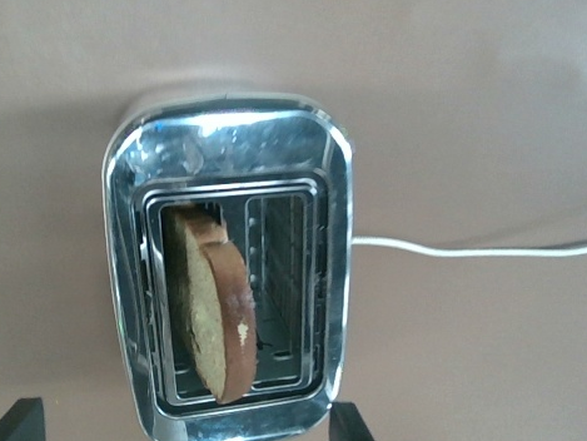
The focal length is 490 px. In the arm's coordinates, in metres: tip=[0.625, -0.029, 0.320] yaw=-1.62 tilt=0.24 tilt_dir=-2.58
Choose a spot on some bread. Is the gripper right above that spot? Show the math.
Bread: pixel (212, 303)
Going straight down, the gripper lands at: (170, 255)
Error right in the image ≈ 0.020 m
Error up in the image ≈ -0.012 m
Image right, in the arm's axes = (cos(yaw), sin(yaw)) = (cos(-1.62), sin(-1.62)) = (-0.049, -0.999)
Image up, in the arm's axes = (-sin(yaw), cos(yaw)) = (0.999, -0.049)
Move = error right · image right + error up · image up = 0.020 · (-0.049, -0.999) + (-0.012) · (0.999, -0.049) = (-0.013, -0.019) m
Goal = tip + move = (0.625, -0.029) + (-0.013, -0.019) = (0.612, -0.048) m
Length of the move = √((-0.013)² + (-0.019)²) = 0.023 m
Lined up (within 0.02 m)? 0.023 ≥ 0.02, so no
